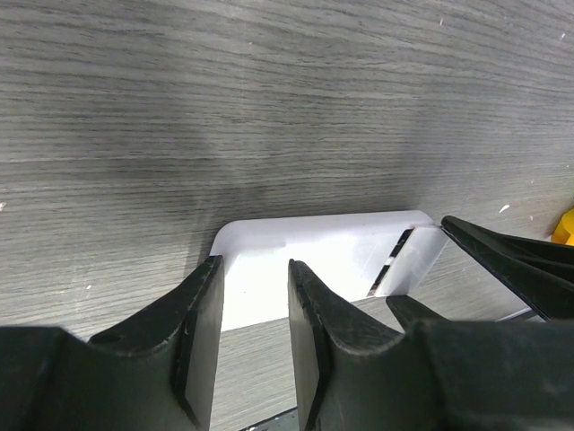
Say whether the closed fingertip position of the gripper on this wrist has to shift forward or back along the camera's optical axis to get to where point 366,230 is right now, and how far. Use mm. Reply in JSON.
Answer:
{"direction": "forward", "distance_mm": 37}

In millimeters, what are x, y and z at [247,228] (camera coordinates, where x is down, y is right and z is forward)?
(5, -16, 155)

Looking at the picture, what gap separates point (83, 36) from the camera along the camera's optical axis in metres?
0.093

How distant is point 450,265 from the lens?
1.038 feet

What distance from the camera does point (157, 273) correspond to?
154 mm

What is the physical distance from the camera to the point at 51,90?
0.096 m

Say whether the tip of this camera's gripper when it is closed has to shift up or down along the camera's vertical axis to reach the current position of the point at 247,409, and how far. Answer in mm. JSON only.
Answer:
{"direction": "down", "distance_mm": 122}

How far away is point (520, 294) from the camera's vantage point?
0.553 feet

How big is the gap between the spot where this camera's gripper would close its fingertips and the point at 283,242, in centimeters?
1.7

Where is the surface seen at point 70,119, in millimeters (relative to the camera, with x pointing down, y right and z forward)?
(-27, -60, 103)

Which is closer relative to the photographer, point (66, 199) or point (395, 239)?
point (66, 199)

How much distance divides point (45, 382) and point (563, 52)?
27.1 cm

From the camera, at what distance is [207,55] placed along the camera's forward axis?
0.113 meters

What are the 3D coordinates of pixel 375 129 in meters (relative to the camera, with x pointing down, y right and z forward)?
(-0.038, 0.038, 0.173)

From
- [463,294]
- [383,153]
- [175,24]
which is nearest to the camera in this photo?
[175,24]

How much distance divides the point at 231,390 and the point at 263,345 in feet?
0.140

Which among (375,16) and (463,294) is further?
(463,294)

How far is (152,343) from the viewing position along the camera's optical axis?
0.223ft

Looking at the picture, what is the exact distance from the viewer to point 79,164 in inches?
4.39

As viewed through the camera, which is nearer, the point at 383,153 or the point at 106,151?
the point at 106,151

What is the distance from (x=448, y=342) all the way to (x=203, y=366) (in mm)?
72

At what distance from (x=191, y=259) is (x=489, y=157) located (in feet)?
0.623

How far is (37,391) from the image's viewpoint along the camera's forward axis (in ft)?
0.099

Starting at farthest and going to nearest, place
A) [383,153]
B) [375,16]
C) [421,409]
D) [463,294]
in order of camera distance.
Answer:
1. [463,294]
2. [383,153]
3. [375,16]
4. [421,409]

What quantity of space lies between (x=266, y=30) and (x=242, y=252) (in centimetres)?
7.8

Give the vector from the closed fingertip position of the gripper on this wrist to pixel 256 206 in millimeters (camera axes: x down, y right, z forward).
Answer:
(-22, 0, 13)

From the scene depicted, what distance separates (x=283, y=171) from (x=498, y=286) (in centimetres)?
36.1
